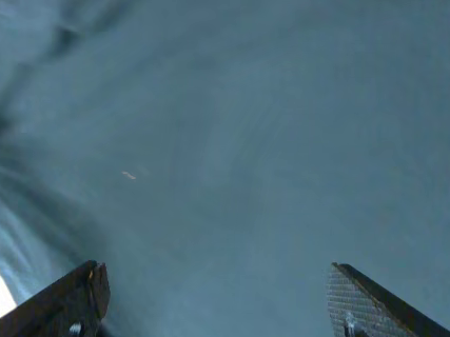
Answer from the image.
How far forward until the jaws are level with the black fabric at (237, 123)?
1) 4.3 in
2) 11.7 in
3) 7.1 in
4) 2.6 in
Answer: 3
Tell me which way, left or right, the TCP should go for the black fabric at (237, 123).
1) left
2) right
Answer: 2
